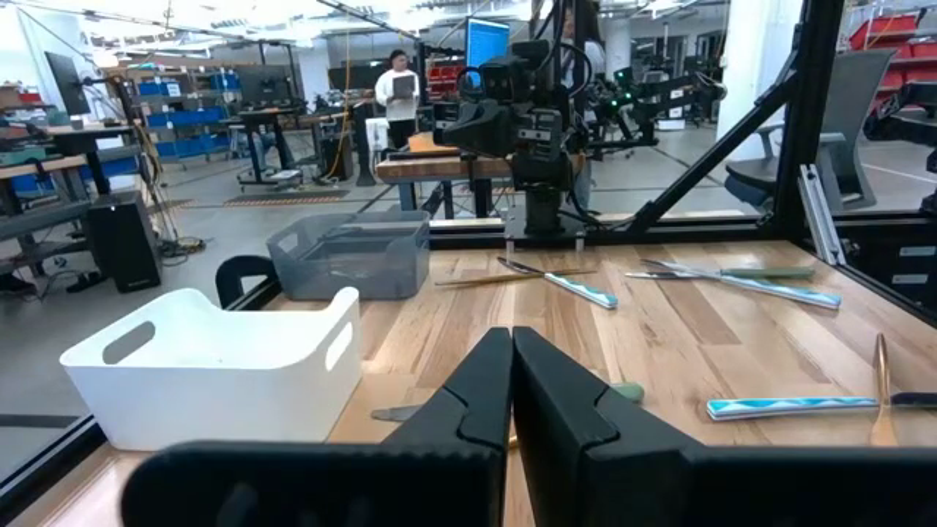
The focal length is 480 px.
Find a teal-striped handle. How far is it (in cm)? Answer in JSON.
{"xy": [726, 409], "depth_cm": 34.0}
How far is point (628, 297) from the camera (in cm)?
54.1
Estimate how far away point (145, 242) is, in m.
3.077
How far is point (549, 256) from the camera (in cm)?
68.7
